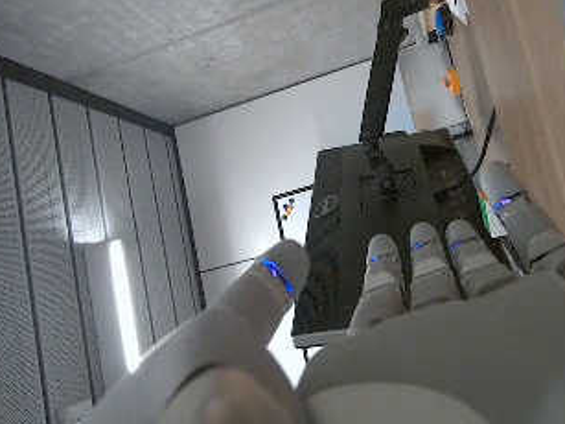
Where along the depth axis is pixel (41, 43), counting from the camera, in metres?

1.662 metres

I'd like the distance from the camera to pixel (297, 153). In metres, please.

2.350 metres

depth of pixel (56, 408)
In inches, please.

62.1 inches

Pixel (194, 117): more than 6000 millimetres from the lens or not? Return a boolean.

False

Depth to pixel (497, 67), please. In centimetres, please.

42.6 centimetres

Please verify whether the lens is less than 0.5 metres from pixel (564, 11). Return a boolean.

True

